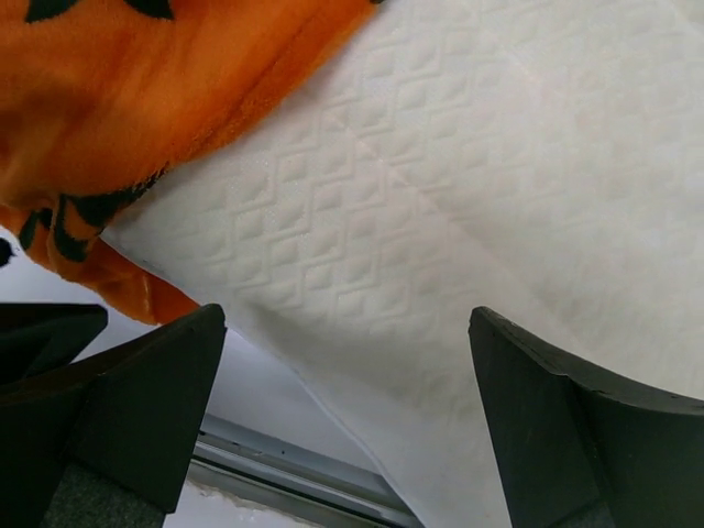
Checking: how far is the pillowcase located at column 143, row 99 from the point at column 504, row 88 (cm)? 12.7 centimeters
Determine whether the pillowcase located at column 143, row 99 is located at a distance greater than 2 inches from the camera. yes
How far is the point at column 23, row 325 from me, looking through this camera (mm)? 153 millimeters
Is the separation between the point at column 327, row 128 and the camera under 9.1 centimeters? no
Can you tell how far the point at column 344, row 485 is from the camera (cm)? 28.3 centimeters
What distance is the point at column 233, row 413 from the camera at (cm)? 27.0 centimeters
